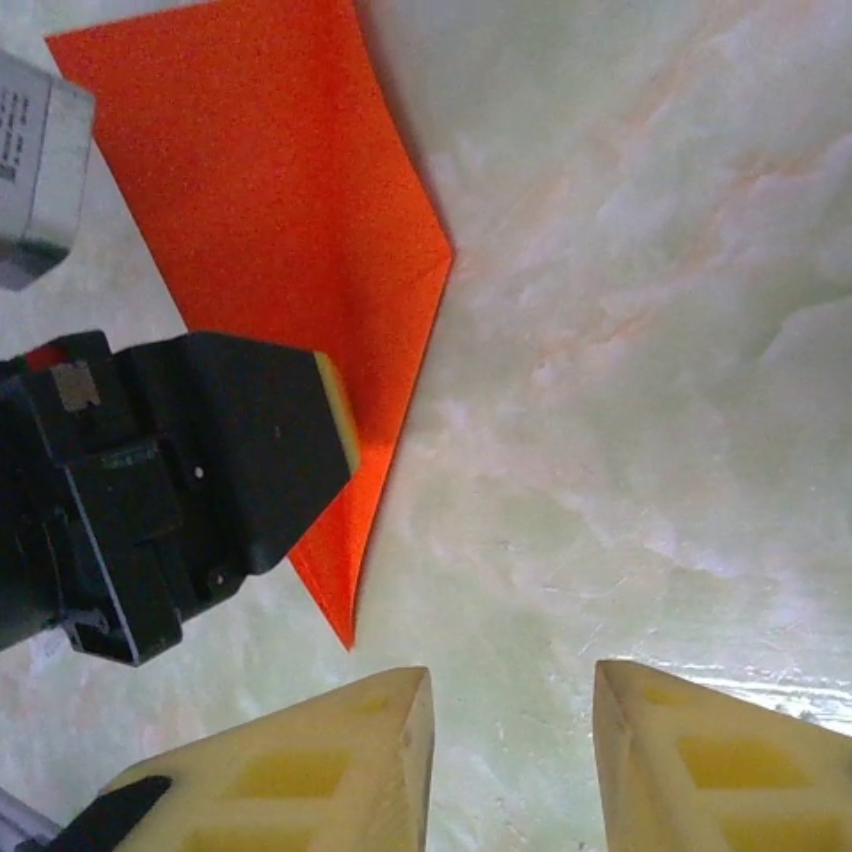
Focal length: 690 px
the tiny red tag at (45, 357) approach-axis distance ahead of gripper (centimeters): 6.6
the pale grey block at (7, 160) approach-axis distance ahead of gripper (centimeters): 8.8
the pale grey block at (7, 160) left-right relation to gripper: left
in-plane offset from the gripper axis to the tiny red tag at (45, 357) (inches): 3.8 left / 1.0 up
